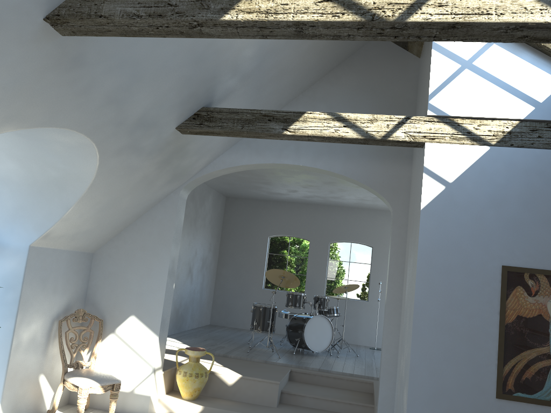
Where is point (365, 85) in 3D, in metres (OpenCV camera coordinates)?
(1.07, -1.44, 5.68)

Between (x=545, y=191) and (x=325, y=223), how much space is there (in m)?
6.85

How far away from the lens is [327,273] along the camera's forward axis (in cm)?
1060

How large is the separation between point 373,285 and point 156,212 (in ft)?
19.3

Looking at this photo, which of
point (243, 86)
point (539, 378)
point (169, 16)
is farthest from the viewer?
point (243, 86)

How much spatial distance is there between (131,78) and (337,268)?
774 cm

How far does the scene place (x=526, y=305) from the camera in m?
3.83

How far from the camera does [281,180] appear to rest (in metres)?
8.46

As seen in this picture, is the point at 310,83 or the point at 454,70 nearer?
the point at 454,70

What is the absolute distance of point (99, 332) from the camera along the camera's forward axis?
5.70 meters

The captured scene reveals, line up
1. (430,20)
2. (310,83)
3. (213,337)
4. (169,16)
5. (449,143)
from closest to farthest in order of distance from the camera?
(430,20) → (169,16) → (449,143) → (310,83) → (213,337)

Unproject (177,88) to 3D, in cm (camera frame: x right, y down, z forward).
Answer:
(-84, -102, 412)

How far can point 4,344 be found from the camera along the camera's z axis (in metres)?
4.71

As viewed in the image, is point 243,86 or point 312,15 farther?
point 243,86

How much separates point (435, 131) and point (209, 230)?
22.2 ft

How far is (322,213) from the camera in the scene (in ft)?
35.2

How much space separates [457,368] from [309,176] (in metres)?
4.50

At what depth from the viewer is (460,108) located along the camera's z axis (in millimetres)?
4171

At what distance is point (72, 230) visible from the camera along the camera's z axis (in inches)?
202

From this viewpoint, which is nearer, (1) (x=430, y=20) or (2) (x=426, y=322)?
(1) (x=430, y=20)

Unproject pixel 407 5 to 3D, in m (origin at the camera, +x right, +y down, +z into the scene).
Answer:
(0.65, -0.99, 2.35)

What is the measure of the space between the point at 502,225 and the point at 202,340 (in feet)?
19.2

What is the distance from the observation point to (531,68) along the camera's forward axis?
412 centimetres
